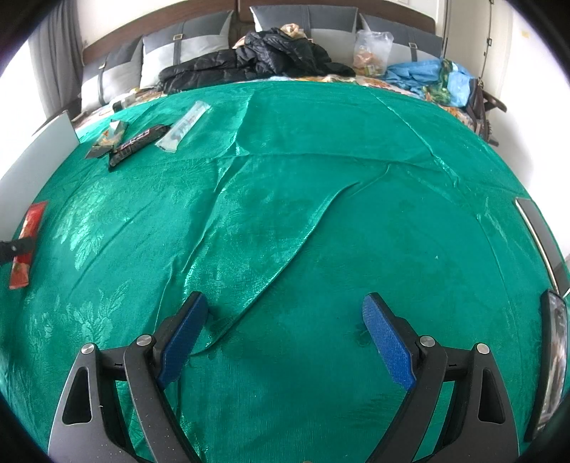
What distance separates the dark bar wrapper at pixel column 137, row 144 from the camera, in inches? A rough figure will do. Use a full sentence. The dark bar wrapper at pixel column 137, row 144 lies at roughly 9 in from the camera.
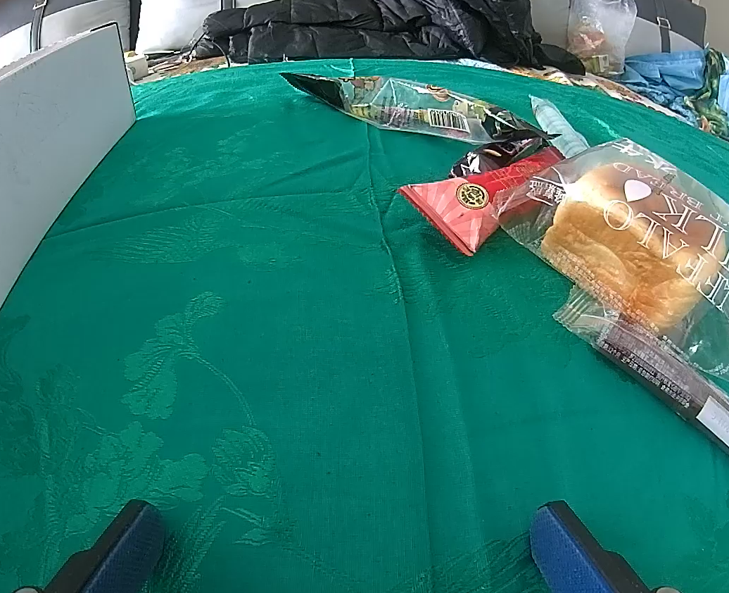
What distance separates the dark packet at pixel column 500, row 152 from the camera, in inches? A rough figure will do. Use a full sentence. The dark packet at pixel column 500, row 152 lies at roughly 9 in from the camera.
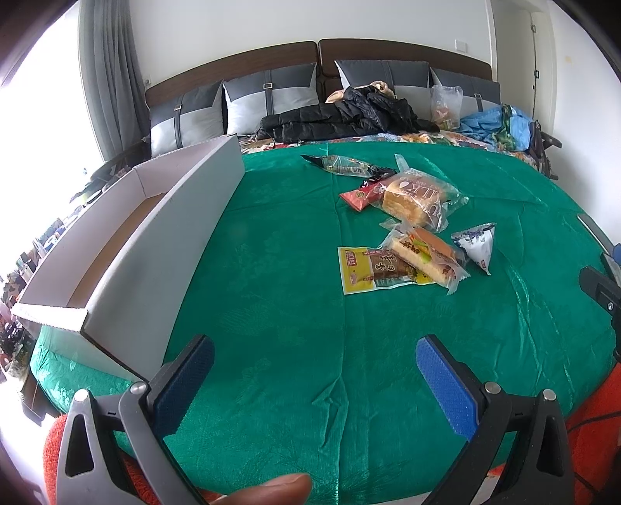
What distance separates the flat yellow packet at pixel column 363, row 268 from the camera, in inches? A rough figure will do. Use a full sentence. The flat yellow packet at pixel column 363, row 268 lies at roughly 10 in from the camera.
